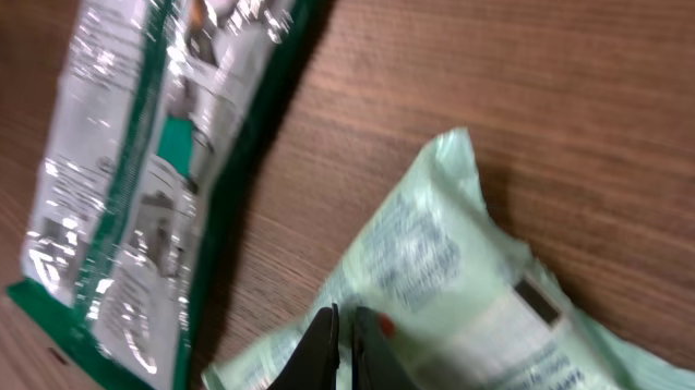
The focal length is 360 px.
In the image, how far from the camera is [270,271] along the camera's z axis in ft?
0.476

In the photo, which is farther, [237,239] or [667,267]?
[237,239]

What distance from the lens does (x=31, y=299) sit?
0.200m

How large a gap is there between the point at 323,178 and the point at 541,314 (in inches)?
3.19

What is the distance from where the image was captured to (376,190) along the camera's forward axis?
0.122 meters

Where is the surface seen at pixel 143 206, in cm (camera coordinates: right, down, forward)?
(-9.6, 0.5, 16.5)

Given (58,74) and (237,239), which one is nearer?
(237,239)

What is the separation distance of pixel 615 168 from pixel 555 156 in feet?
0.046

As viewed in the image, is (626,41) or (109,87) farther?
(109,87)

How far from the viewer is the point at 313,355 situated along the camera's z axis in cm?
6.6

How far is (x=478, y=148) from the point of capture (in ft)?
0.351

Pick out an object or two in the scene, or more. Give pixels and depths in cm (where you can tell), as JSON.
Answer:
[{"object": "packet", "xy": [468, 293]}, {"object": "glove pack", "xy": [163, 162], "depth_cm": 15.8}]

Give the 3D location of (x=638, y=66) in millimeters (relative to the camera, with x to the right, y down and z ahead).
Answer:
(74, -32, 89)

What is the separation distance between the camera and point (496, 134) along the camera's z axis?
4.12 inches

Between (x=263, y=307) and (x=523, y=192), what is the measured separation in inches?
4.26

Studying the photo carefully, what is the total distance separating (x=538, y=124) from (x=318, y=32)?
0.083m

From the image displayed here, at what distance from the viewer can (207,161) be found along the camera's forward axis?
13.5 cm

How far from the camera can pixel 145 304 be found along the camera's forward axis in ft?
0.537
